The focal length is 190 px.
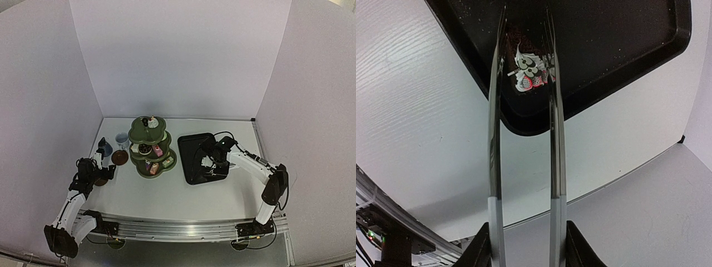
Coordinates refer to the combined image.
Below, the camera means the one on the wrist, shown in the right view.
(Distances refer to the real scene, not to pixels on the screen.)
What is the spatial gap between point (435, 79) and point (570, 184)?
30.9 cm

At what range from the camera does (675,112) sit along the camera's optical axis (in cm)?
36.3

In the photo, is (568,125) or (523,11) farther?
(568,125)

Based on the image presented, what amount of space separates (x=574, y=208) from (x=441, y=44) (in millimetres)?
449

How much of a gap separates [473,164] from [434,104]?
105 millimetres

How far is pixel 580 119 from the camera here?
0.276 metres

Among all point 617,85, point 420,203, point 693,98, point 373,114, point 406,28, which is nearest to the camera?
point 406,28

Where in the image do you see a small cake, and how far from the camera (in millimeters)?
(529, 72), 172 millimeters

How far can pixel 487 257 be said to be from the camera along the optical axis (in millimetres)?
77

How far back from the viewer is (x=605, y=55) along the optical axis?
22.3cm

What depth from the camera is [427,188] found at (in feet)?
0.857

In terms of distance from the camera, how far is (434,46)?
0.519 ft

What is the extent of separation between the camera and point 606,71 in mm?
239

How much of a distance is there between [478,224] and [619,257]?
32.2cm

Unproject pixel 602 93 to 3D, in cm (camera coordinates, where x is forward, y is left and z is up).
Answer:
(23.1, -9.4, 5.3)

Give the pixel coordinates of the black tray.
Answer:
[623, 33]

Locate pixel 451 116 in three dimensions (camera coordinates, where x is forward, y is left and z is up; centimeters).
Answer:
(20.9, 9.1, 2.1)

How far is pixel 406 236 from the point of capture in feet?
0.932

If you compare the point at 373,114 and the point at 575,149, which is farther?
the point at 575,149
